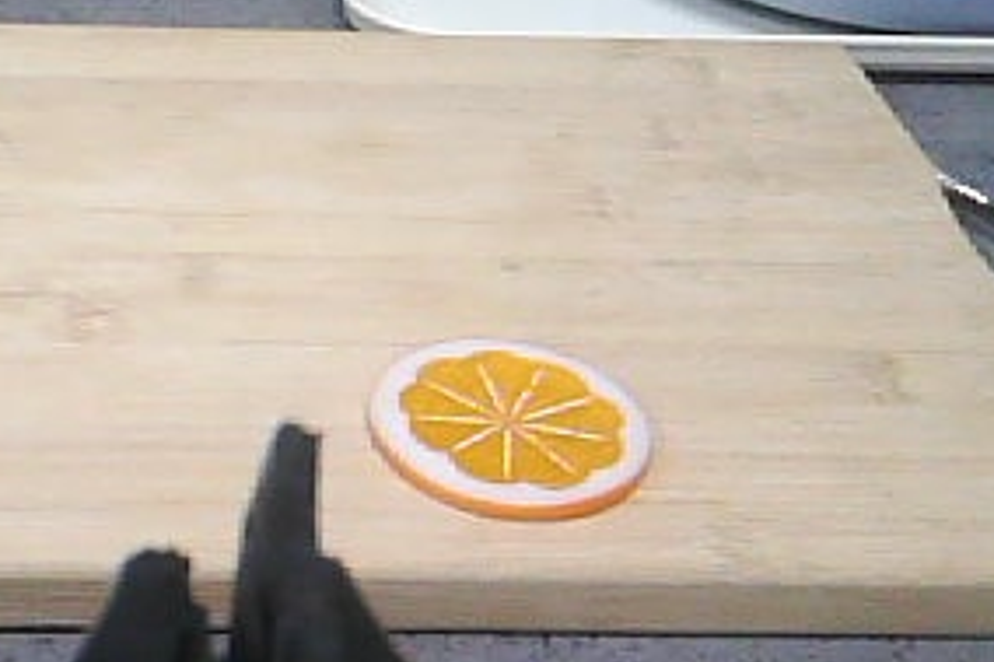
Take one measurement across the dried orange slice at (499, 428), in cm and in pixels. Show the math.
Real size ≈ 5.7 cm
Edge pixels: (371, 396), (646, 465)
Size in pixels = sqrt((646 - 371)^2 + (465 - 396)^2) = 284 px
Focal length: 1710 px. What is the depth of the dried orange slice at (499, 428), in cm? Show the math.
Distance from the camera = focal length * real size / size in pixels = 1710 * 5.7 / 284 = 34.3 cm
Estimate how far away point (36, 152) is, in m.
0.450
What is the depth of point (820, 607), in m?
0.329
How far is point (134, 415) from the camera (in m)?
0.359
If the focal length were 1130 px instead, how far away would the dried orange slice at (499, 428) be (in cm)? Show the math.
Distance from the camera = focal length * real size / size in pixels = 1130 * 5.7 / 284 = 22.7 cm
